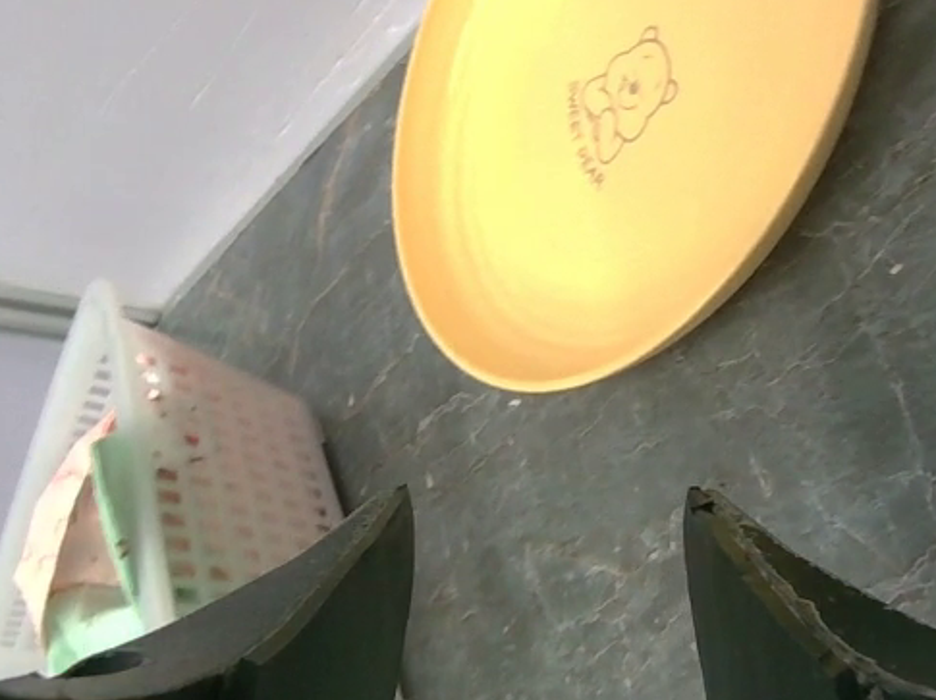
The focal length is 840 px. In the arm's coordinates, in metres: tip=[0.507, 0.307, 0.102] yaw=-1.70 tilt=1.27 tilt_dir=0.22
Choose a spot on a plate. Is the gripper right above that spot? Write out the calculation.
Plate: at (632, 81)
Spot straight below the gripper: (812, 534)
Error right in the picture ≈ -0.046 m
Error up in the picture ≈ 0.144 m
Picture right, in the arm's axes = (cos(yaw), sin(yaw)) = (cos(-1.70), sin(-1.70)) = (-0.129, -0.992)
Picture up, in the arm's axes = (-sin(yaw), cos(yaw)) = (0.992, -0.129)
Move = error right × picture right + error up × picture up = -0.046 × (-0.129, -0.992) + 0.144 × (0.992, -0.129) = (0.149, 0.027) m
Goal = tip + move = (0.507, 0.307) + (0.149, 0.027) = (0.656, 0.334) m
Length of the move = √(0.149² + 0.027²) = 0.151 m
Lined up (within 0.02 m)? 0.151 ≥ 0.02, so no
